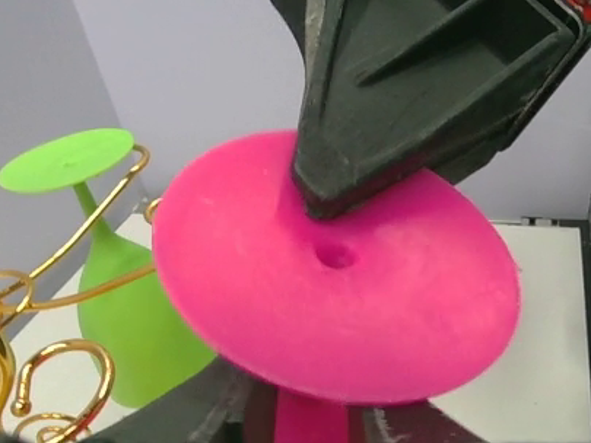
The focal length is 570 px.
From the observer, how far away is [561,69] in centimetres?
15.2

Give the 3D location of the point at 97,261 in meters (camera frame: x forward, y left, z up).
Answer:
(0.364, 0.124, -0.026)

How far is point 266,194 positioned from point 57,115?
0.819 metres

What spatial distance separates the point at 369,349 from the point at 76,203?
87.2 centimetres

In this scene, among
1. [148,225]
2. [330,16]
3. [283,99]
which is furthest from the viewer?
[148,225]

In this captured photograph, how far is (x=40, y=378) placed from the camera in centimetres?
67.5

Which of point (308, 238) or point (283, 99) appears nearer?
point (308, 238)

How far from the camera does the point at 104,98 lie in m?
0.948

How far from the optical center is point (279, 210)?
0.394 feet

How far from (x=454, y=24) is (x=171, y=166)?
0.893m

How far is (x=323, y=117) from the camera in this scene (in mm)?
131

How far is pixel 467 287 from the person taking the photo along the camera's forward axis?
0.374 feet

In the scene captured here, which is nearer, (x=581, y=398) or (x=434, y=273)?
(x=434, y=273)

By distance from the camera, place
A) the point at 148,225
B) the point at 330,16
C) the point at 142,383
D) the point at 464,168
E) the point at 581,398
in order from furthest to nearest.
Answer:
the point at 148,225, the point at 581,398, the point at 142,383, the point at 464,168, the point at 330,16

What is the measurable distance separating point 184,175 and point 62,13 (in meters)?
0.853

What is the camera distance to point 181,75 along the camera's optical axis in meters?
0.892

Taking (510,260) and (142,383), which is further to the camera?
(142,383)

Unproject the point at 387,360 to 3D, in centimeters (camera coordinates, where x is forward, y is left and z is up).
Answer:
(9.9, -1.6, -2.5)

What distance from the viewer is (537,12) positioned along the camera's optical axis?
143 mm

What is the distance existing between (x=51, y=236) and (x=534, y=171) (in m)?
0.695

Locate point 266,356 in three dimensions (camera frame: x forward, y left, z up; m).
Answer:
(0.095, 0.005, -0.023)

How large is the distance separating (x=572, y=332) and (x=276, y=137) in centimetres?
55.8

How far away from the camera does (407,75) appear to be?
0.143 meters
